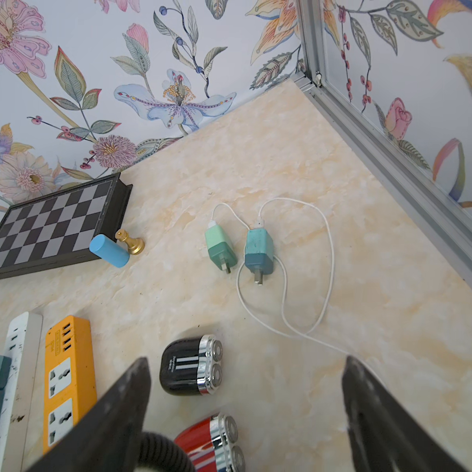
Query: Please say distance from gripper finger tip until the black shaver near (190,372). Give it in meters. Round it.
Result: Something like 0.22m.
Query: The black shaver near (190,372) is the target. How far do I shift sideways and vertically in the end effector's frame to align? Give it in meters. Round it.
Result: You'd move 0.06m to the left and 0.17m down.
